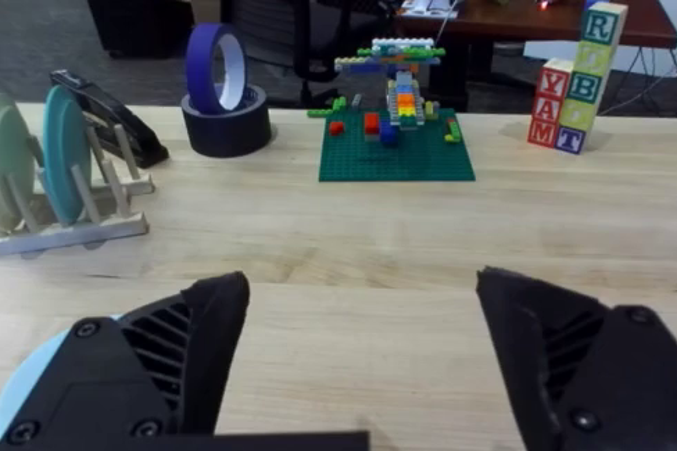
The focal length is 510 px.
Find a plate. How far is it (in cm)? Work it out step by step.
Position in the image: (65, 147)
Edges: (67, 90), (67, 222)
Span in the image = 222 − 90 = 132 px
Physical span ≈ 10.9 cm
Distance from the camera = focal length × physical span ÷ span in the image = 510 × 10.9 ÷ 132 = 42.1 cm
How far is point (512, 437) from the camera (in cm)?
30.3
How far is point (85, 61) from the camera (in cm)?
316.8
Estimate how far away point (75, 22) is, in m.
3.78
